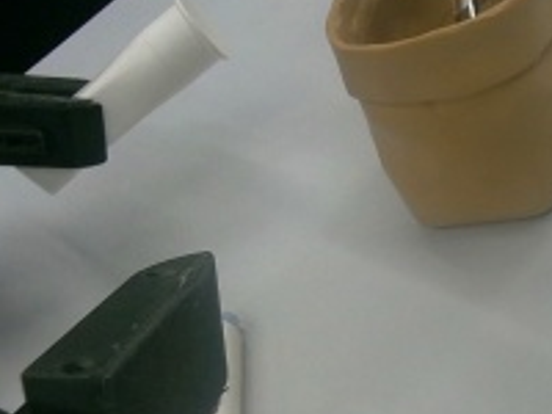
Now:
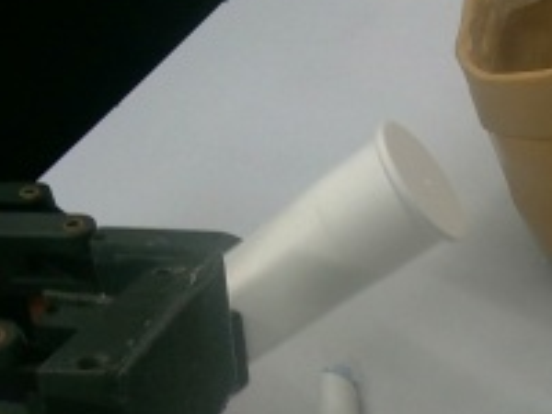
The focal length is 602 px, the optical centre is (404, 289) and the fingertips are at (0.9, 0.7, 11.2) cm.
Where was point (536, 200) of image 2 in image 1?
[399, 164]
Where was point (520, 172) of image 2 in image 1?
[384, 138]
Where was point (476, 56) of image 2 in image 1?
[343, 32]
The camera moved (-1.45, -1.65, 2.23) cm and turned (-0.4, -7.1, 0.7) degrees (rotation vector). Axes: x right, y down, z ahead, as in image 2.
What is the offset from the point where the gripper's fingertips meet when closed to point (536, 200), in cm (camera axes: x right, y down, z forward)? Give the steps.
In image 1: (399, 164)
Lens distortion: small
Without the rotation = (399, 164) rotated by (0.4, 7.1, -0.7) degrees = (472, 158)
Parallax in x = 472 - 536 = -64 px
Pixels from centre = 472 - 404 = 68 px
Depth = (focal length · move right - pixels from centre · move ahead) / parallax = (602 · (-1.45) - 68 · 2.23) / (-64) = (-872.9 - 151.64) / (-64) = -1024.54 / (-64) = 16.0 cm
Right of the camera = (x - centre x) · depth / focal length = (536 - 404) · 16.0 / 602 = 3.5 cm
Down from the camera = (y - centre y) · depth / focal length = (200 - 289) · 16.0 / 602 = -2.4 cm
From the fingertips = (right, down, depth) - fingertips = (3.5, -2.4, 16.0) - (0.9, 0.7, 11.2) = (2.6, -3.1, 4.8) cm
Between the fingers? no
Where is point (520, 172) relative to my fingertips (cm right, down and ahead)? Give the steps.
In image 1: (384, 138)
Lens distortion: small
Without the rotation = (384, 138) rotated by (0.4, 7.1, -0.7) degrees = (457, 133)
Parallax in x = 457 - 520 = -63 px
Pixels from centre = 457 - 404 = 53 px
Depth = (focal length · move right - pixels from centre · move ahead) / parallax = (602 · (-1.45) - 53 · 2.23) / (-63) = (-872.9 - 118.19) / (-63) = -991.09 / (-63) = 15.7 cm
Right of the camera = (x - centre x) · depth / focal length = (520 - 404) · 15.7 / 602 = 3.0 cm
Down from the camera = (y - centre y) · depth / focal length = (172 - 289) · 15.7 / 602 = -3.1 cm
From the fingertips = (right, down, depth) - fingertips = (3.0, -3.1, 15.7) - (0.9, 0.7, 11.2) = (2.1, -3.8, 4.5) cm
Between the fingers? no
